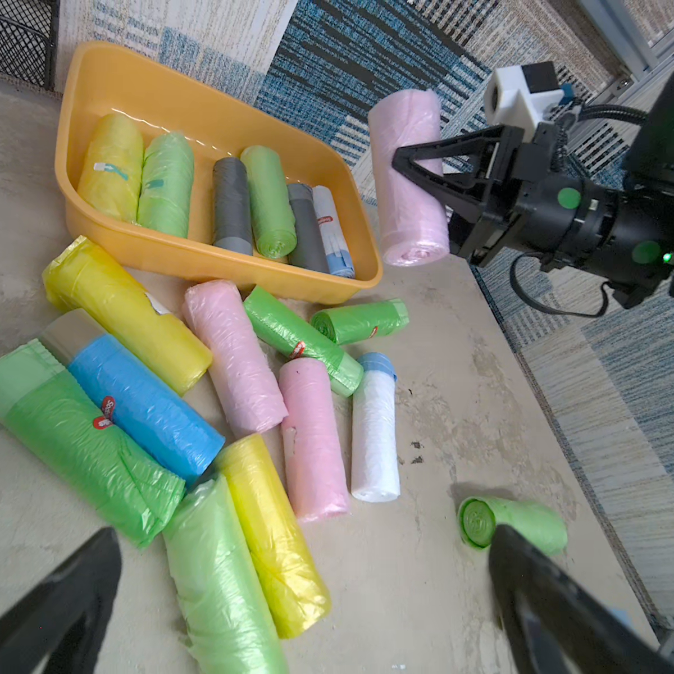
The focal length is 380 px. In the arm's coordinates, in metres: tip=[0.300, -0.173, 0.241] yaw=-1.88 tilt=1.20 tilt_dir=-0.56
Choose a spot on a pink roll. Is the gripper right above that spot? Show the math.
Pink roll: pixel (315, 478)
Going straight down, the gripper lands at: (128, 600)
Error right in the picture ≈ 0.116 m
Error up in the picture ≈ 0.079 m
Picture right, in the arm's axes = (cos(yaw), sin(yaw)) = (cos(-1.88), sin(-1.88)) = (-0.304, -0.953)
Picture up, in the arm's axes = (-sin(yaw), cos(yaw)) = (0.953, -0.304)
Move = error right × picture right + error up × picture up = 0.116 × (-0.304, -0.953) + 0.079 × (0.953, -0.304) = (0.040, -0.135) m
New position = tip + move = (0.300, -0.173) + (0.040, -0.135) = (0.340, -0.308) m
Distance to move = √(0.040² + (-0.135)²) = 0.141 m
Lined up (within 0.02 m)? 0.141 ≥ 0.02, so no
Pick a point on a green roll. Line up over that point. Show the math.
Green roll: pixel (210, 565)
Going straight down, the gripper lands at: (128, 600)
Error right in the picture ≈ 0.036 m
Error up in the picture ≈ 0.016 m
Picture right, in the arm's axes = (cos(yaw), sin(yaw)) = (cos(-1.88), sin(-1.88)) = (-0.304, -0.953)
Picture up, in the arm's axes = (-sin(yaw), cos(yaw)) = (0.953, -0.304)
Move = error right × picture right + error up × picture up = 0.036 × (-0.304, -0.953) + 0.016 × (0.953, -0.304) = (0.004, -0.039) m
New position = tip + move = (0.300, -0.173) + (0.004, -0.039) = (0.304, -0.212) m
Distance to move = √(0.004² + (-0.039)²) = 0.039 m
Lined up already (within 0.02 m)? 0.039 ≥ 0.02, so no
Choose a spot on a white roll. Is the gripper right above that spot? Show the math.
White roll: pixel (376, 473)
Going straight down, the gripper lands at: (128, 600)
Error right in the picture ≈ 0.187 m
Error up in the picture ≈ 0.095 m
Picture right, in the arm's axes = (cos(yaw), sin(yaw)) = (cos(-1.88), sin(-1.88)) = (-0.304, -0.953)
Picture up, in the arm's axes = (-sin(yaw), cos(yaw)) = (0.953, -0.304)
Move = error right × picture right + error up × picture up = 0.187 × (-0.304, -0.953) + 0.095 × (0.953, -0.304) = (0.034, -0.207) m
New position = tip + move = (0.300, -0.173) + (0.034, -0.207) = (0.334, -0.380) m
Distance to move = √(0.034² + (-0.207)²) = 0.210 m
Lined up (within 0.02 m)? 0.210 ≥ 0.02, so no
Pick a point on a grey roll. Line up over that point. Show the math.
Grey roll: pixel (308, 256)
Going straight down, the gripper lands at: (128, 600)
Error right in the picture ≈ 0.110 m
Error up in the picture ≈ 0.323 m
Picture right, in the arm's axes = (cos(yaw), sin(yaw)) = (cos(-1.88), sin(-1.88)) = (-0.304, -0.953)
Picture up, in the arm's axes = (-sin(yaw), cos(yaw)) = (0.953, -0.304)
Move = error right × picture right + error up × picture up = 0.110 × (-0.304, -0.953) + 0.323 × (0.953, -0.304) = (0.274, -0.203) m
New position = tip + move = (0.300, -0.173) + (0.274, -0.203) = (0.574, -0.376) m
Distance to move = √(0.274² + (-0.203)²) = 0.341 m
Lined up already (within 0.02 m)? 0.341 ≥ 0.02, so no
